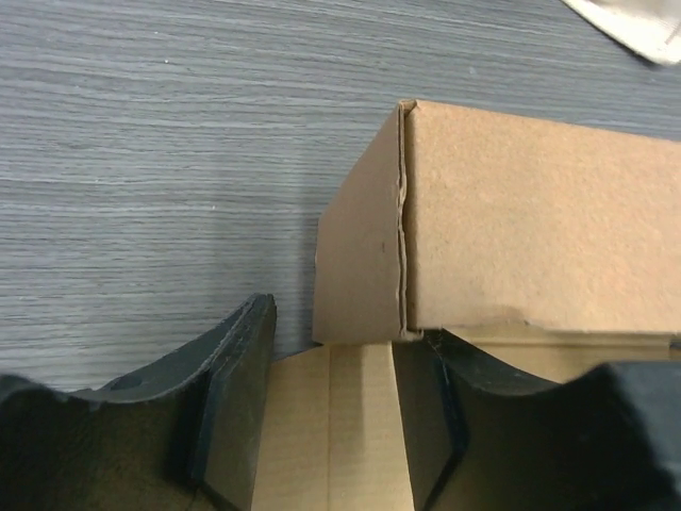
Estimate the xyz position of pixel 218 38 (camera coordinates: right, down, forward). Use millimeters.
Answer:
(-53, -95, 179)

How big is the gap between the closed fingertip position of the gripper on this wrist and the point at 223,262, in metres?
0.046

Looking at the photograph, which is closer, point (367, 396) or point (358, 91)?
point (367, 396)

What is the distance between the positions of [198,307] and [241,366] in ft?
0.212

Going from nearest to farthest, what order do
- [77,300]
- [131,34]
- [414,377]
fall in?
[414,377] → [77,300] → [131,34]

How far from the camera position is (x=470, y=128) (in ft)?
0.313

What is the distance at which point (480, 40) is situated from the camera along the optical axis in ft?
0.704

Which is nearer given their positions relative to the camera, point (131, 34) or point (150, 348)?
point (150, 348)

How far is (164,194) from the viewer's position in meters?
0.160

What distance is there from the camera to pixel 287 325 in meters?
0.161

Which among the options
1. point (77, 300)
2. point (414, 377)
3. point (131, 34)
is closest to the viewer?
point (414, 377)

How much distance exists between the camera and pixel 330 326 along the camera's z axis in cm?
13.7

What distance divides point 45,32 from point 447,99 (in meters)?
0.172

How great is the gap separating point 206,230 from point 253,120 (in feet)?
0.168

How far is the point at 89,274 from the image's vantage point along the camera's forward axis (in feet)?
0.485

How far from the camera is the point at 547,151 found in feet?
0.325

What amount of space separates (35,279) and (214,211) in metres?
0.065

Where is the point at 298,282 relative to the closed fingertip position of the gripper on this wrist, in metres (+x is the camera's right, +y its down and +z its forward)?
(-0.014, -0.008, 0.016)

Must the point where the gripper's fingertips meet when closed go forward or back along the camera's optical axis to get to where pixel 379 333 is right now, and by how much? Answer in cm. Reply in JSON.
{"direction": "back", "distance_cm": 5.3}

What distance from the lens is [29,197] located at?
14.8cm

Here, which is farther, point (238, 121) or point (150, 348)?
point (238, 121)

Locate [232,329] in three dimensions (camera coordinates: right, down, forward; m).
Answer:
(-0.029, 0.019, 0.109)

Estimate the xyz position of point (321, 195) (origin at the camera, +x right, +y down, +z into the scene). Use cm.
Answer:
(-0.8, -2.6, 17.5)

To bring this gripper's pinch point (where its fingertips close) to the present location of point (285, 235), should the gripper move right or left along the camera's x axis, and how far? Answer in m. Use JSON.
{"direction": "left", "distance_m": 0.019}

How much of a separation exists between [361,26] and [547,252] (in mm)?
157

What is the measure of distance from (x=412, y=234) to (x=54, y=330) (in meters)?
0.129

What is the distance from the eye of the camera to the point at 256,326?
11.7 centimetres
